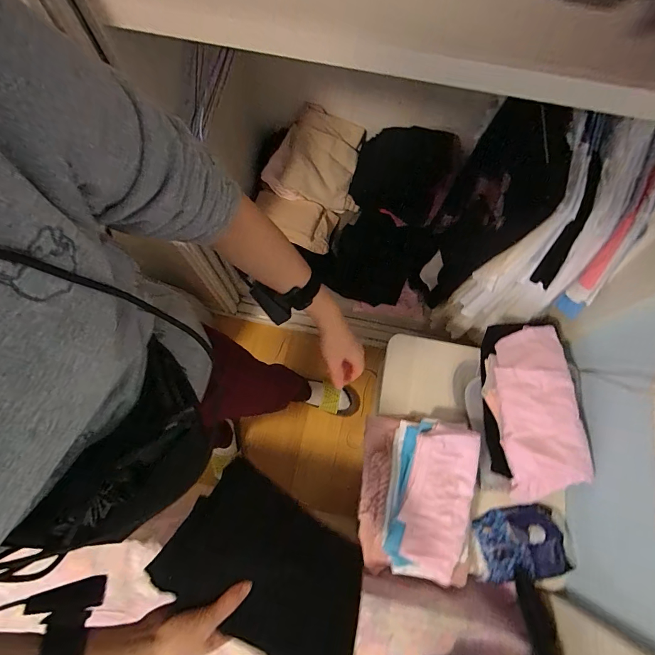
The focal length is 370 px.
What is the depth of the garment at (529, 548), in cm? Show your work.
Opposite edges: (473, 542), (567, 542)
Physical size ≈ 20.4 cm
Size in pixels = 567 - 473 = 94 px
Depth = focal length · physical size / size in pixels = 370 · 20.4 / 94 = 80.3 cm
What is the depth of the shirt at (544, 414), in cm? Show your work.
Opposite edges: (512, 332), (554, 494)
Physical size ≈ 36.9 cm
Size in pixels = √((554 - 512)² + (494 - 332)²) = 167 px
Depth = focal length · physical size / size in pixels = 370 · 36.9 / 167 = 81.8 cm
